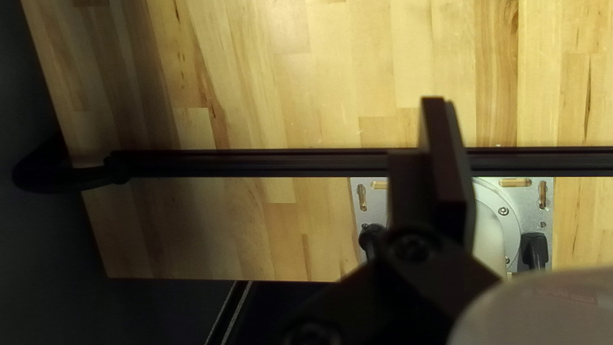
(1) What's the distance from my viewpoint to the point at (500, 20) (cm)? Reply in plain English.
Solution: Maybe 51.9 centimeters.
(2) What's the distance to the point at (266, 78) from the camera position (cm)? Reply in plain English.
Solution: Looks like 59.4 centimeters.
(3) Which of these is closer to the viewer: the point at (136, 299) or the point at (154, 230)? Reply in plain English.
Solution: It's the point at (154, 230).
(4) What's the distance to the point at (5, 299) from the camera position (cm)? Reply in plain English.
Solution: Maybe 64.9 centimeters.
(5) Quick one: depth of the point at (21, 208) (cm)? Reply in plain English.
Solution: The point at (21, 208) sits about 66.2 centimeters away.
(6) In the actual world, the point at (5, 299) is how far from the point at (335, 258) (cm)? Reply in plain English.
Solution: Close to 31.0 centimeters.
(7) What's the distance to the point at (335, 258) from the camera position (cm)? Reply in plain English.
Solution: Somewhere near 67.8 centimeters.
